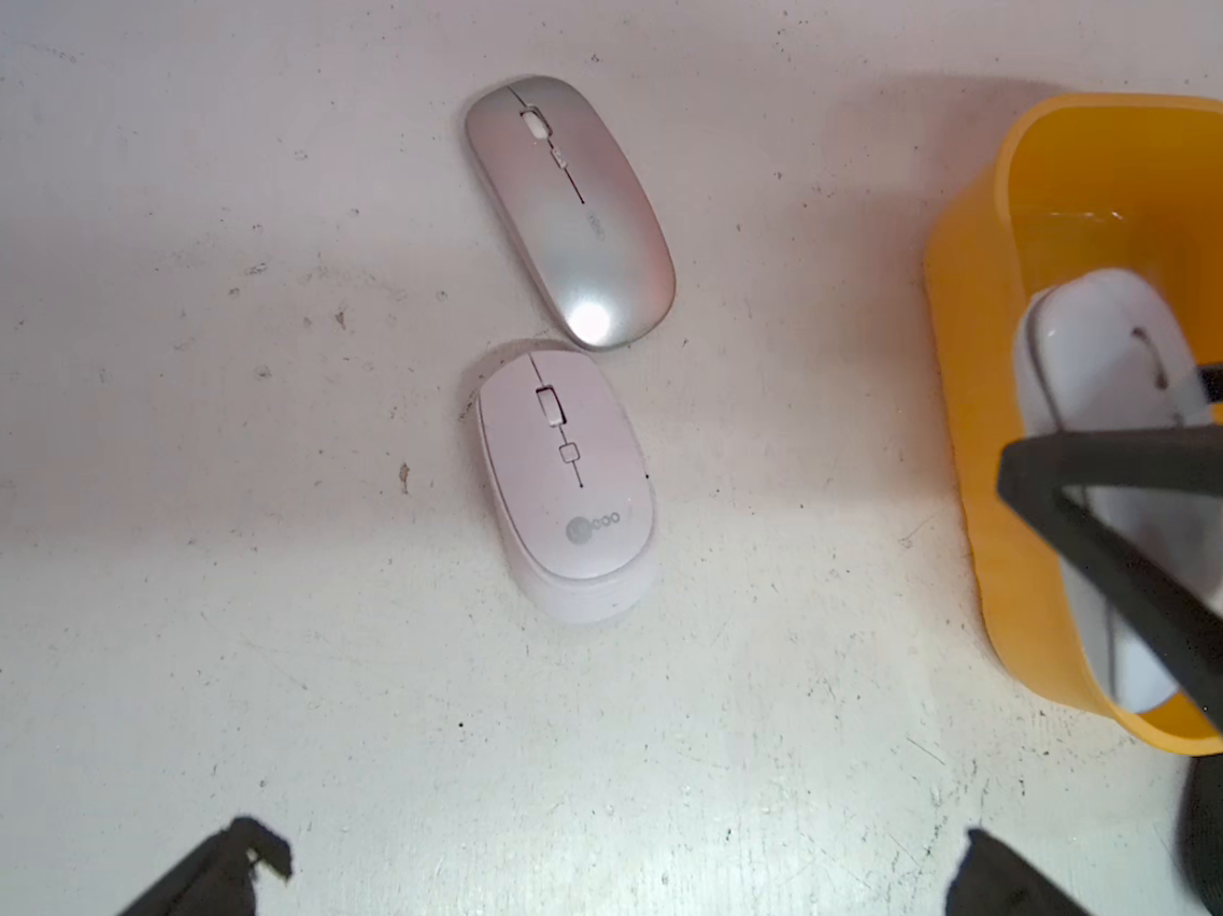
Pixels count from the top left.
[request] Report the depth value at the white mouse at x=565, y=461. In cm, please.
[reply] 26.4cm
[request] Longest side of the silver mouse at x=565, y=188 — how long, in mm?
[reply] 111mm
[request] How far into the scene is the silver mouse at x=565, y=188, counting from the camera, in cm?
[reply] 29.5cm
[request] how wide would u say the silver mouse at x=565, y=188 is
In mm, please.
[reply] 57mm
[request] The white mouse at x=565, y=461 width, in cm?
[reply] 5.7cm
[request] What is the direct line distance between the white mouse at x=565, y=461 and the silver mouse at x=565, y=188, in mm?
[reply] 109mm
